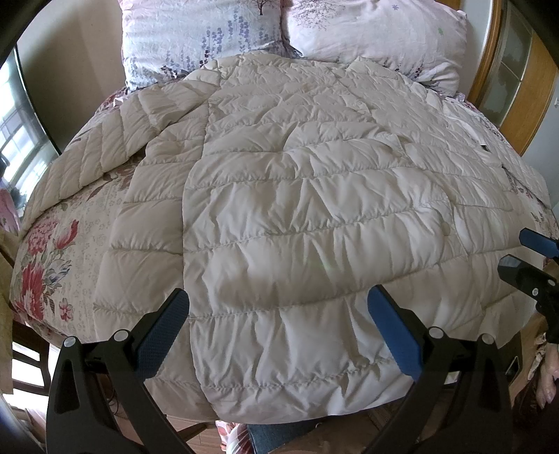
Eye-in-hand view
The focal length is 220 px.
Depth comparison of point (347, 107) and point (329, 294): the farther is point (347, 107).
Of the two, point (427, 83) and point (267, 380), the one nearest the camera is point (267, 380).
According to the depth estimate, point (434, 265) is 113 millimeters from the camera.
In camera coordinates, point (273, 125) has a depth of 202 millimeters.
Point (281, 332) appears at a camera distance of 107 millimeters.
